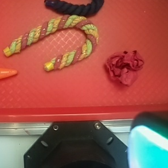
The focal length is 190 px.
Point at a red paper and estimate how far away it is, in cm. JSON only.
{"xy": [124, 68], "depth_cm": 29.7}
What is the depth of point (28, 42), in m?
0.295
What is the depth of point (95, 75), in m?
0.305
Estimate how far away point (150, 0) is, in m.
0.316
